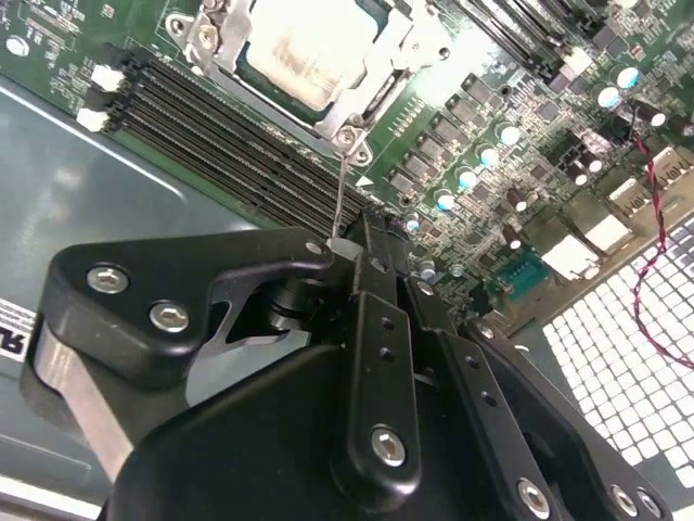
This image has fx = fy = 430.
Query: Roughly how far is the spot at 100,346 from the spot at 688,94 in the actual scene? Report lengths in cm.
Result: 23.5
Query: How far back from the lens is the spot at 688,94? Report lengths in cm.
Result: 18.3
Query: How far off is the spot at 107,37 from whoever took this picture? Report lengths in cm.
Result: 17.6
Query: Compute the norm of the vector from the spot at 73,144 to the spot at 554,295. Report lengths in cm.
Result: 23.9
Query: How far is the spot at 612,41 from the spot at 496,313? Report lengths in cm.
Result: 13.0
Query: Along the viewing direction, how far away is the spot at 73,144? Report lengths in cm.
Result: 19.2
